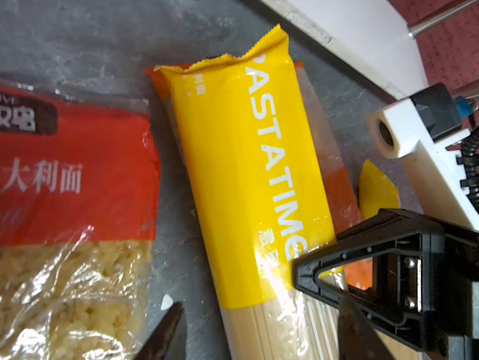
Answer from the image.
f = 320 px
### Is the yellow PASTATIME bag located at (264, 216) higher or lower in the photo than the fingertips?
higher

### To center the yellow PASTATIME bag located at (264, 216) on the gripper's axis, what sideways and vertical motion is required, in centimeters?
right by 0.3 centimetres, then down by 4.0 centimetres

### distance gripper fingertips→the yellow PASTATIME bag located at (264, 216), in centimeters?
9.9 centimetres

